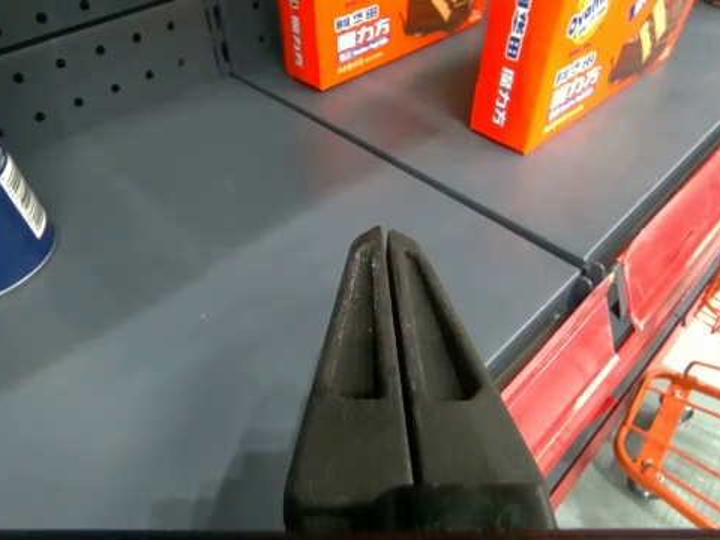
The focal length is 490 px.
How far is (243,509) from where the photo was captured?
0.513ft

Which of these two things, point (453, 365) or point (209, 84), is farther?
point (209, 84)

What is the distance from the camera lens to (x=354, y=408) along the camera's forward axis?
74mm

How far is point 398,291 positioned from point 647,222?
210mm

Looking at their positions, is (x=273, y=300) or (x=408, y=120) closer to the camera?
(x=273, y=300)

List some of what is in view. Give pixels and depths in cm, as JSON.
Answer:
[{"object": "orange boxes", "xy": [569, 68], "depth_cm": 26.1}, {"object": "shelf", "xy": [239, 300], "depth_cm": 21.5}]

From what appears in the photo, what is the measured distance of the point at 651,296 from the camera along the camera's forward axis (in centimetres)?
24.4

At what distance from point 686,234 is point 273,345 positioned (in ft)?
0.714

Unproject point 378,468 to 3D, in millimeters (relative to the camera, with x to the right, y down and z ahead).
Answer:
(2, 27, 67)

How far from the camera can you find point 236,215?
0.836ft

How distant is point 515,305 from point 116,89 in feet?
0.918

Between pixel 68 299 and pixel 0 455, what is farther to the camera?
pixel 68 299

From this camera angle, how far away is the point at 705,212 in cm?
27.6

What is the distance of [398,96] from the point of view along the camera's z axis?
334 millimetres

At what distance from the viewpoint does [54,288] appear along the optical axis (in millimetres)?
222

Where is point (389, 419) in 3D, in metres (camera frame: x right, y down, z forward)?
(0.004, 0.022, 0.073)

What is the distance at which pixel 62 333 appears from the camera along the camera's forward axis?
0.204 metres
